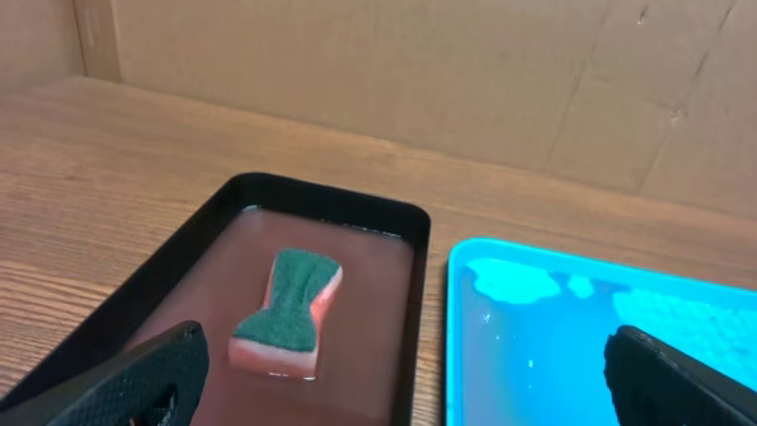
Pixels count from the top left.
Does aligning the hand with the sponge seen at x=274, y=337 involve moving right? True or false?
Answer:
false
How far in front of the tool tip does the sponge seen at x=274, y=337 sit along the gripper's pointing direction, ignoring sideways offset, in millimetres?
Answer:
approximately 119 millimetres
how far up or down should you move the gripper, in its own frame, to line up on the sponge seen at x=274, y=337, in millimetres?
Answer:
down 117 millimetres
